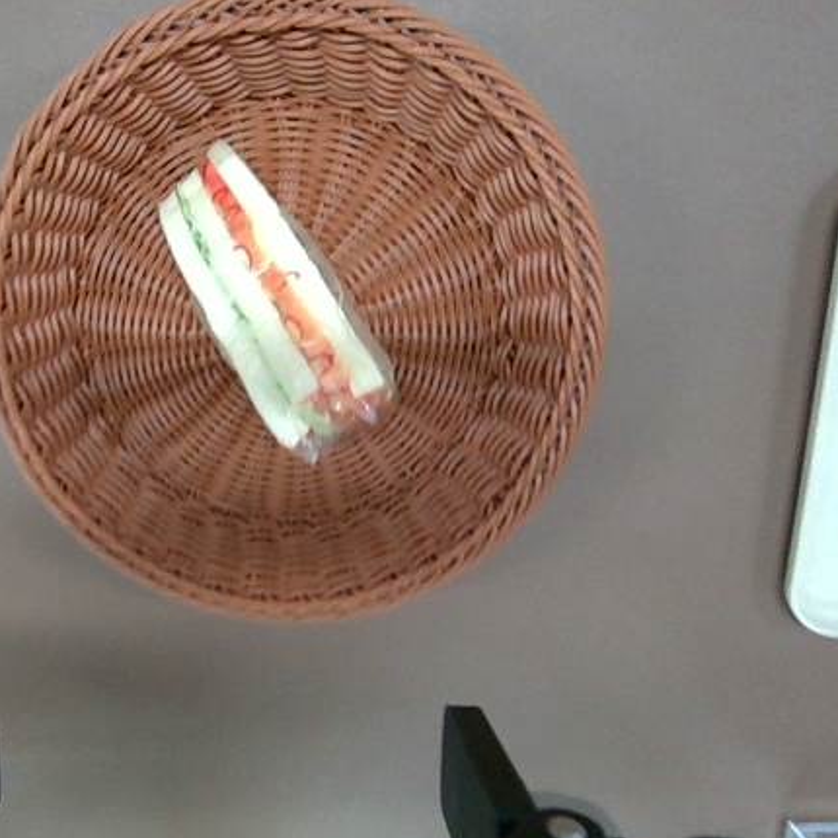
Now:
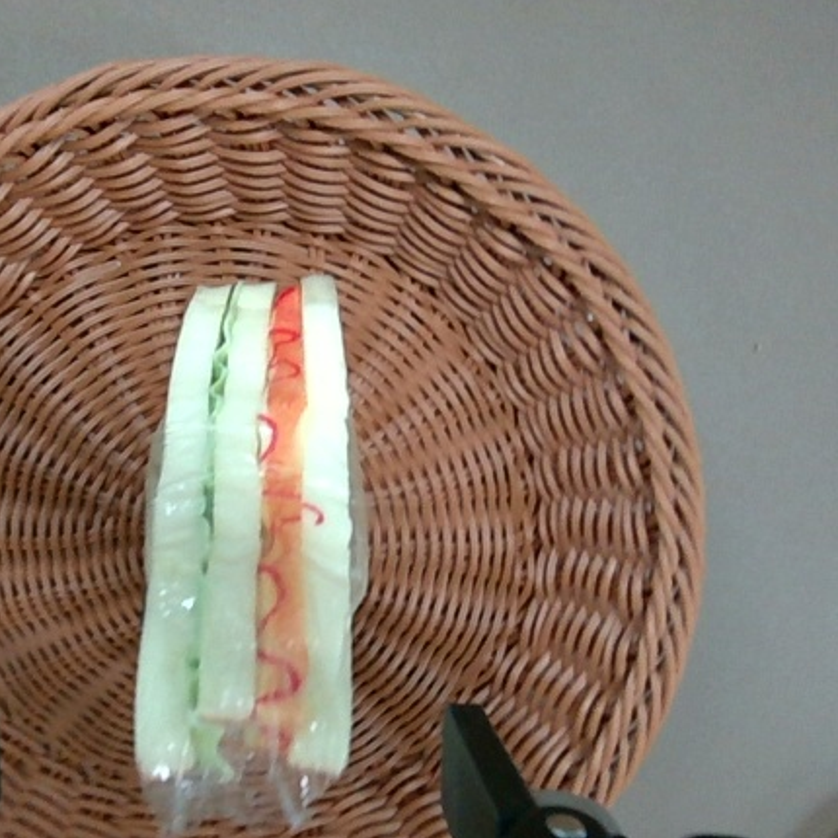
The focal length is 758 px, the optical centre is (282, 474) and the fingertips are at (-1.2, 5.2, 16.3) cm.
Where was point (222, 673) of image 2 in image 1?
[292, 377]
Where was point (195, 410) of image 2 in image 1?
[200, 270]
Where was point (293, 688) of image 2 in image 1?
[331, 362]
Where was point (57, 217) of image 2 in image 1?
[60, 228]
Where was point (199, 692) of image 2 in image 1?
[288, 395]
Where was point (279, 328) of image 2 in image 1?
[215, 192]
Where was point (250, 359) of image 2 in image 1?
[211, 221]
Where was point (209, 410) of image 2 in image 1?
[207, 265]
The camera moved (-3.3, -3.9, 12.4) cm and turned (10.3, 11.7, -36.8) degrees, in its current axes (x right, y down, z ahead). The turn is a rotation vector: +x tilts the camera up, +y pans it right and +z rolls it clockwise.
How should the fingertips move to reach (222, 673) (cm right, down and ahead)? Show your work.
Match in image 1: (292, 377)
Lens distortion: small
Corrected for the turn = (292, 377) rotated by (-10.3, -11.7, 36.8) degrees = (160, 482)
Parallax in y = 482 − 673 = -191 px
Pixels from centre = 482 − 474 = 8 px
Depth = (focal length × move down − pixels from centre × move ahead) ÷ parallax = (758 × (-3.9) − 8 × 12.4) ÷ (-191) = (-2956.2 − 99.2) ÷ (-191) = -3055.4 ÷ (-191) = 16.0 cm
Right of the camera = (x − centre x) × depth ÷ focal length = (222 − 282) × 16.0 ÷ 758 = -1.3 cm
Down from the camera = (y − centre y) × depth ÷ focal length = (673 − 474) × 16.0 ÷ 758 = 4.2 cm
Offset = (right, down, depth) − fingertips = (-1.3, 4.2, 16.0) − (-1.2, 5.2, 16.3) = (-0.1, -1.0, -0.3) cm
Is that point where the fingertips would close? maybe
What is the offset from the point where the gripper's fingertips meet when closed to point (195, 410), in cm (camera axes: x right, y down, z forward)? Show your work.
Match in image 1: (200, 270)
Lens distortion: small
Corrected for the turn = (200, 270) rotated by (-10.3, -11.7, 36.8) degrees = (152, 343)
Parallax in y = 343 − 410 = -67 px
Pixels from centre = 343 − 474 = -131 px
Depth = (focal length × move down − pixels from centre × move ahead) ÷ parallax = (758 × (-3.9) − (-131) × 12.4) ÷ (-67) = (-2956.2 − (-1624.4)) ÷ (-67) = -1331.8 ÷ (-67) = 19.9 cm
Right of the camera = (x − centre x) × depth ÷ focal length = (195 − 282) × 19.9 ÷ 758 = -2.3 cm
Down from the camera = (y − centre y) × depth ÷ focal length = (410 − 474) × 19.9 ÷ 758 = -1.7 cm
Offset = (right, down, depth) − fingertips = (-2.3, -1.7, 19.9) − (-1.2, 5.2, 16.3) = (-1.1, -6.9, 3.6) cm
Is that point where the fingertips would close? no
